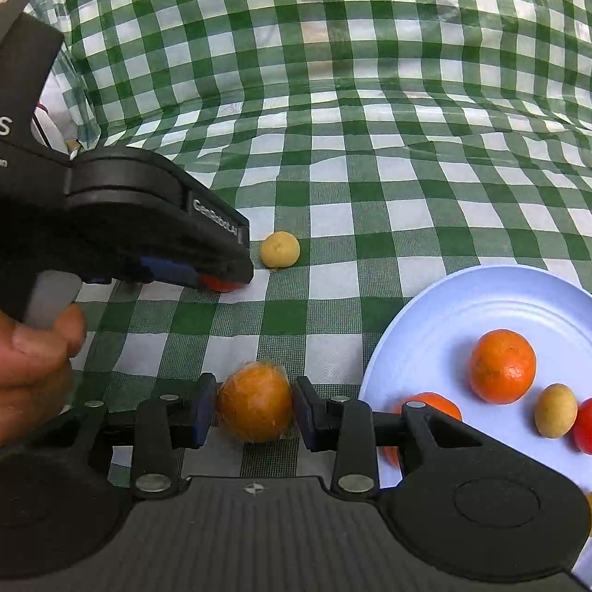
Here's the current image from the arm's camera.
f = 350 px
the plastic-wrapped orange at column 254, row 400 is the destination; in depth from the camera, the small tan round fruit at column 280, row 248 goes closer
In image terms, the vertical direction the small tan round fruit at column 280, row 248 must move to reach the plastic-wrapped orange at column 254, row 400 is down.
